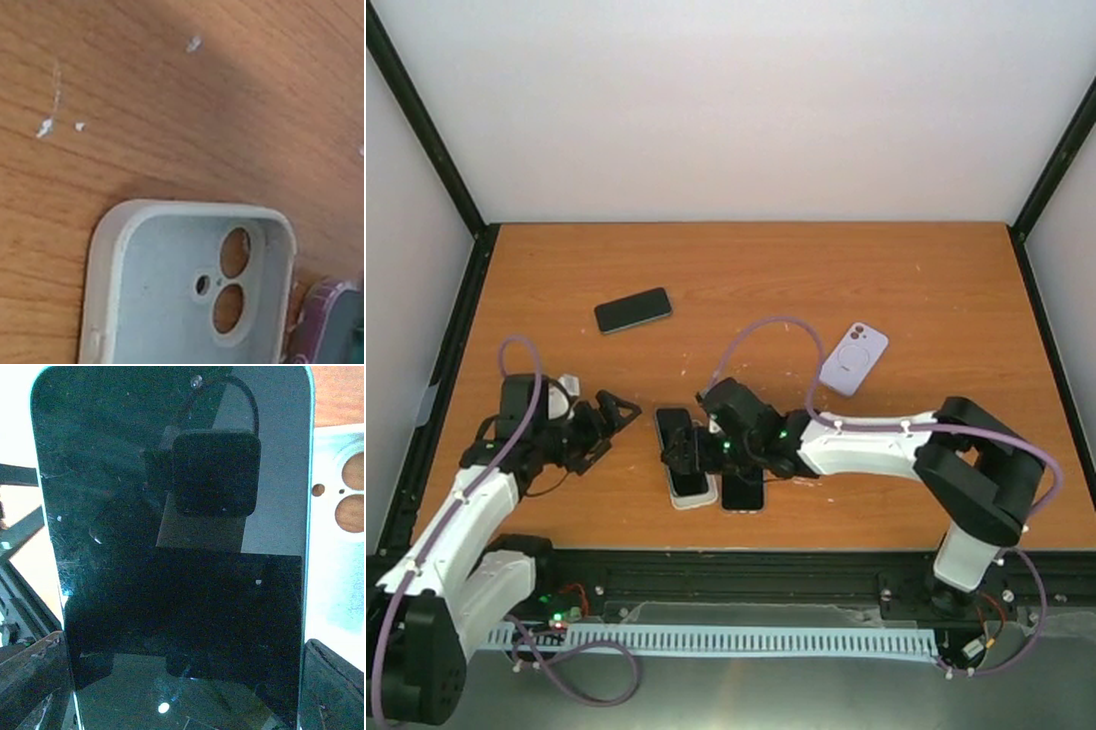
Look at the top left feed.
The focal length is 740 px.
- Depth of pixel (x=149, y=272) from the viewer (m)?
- 0.204 metres
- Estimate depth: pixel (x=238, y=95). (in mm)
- 223 millimetres
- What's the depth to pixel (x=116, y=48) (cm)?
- 18.6 centimetres
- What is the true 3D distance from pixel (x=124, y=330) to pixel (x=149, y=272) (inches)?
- 0.7 inches
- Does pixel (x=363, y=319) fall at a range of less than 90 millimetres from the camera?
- No
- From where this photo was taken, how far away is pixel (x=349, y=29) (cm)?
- 26.3 centimetres
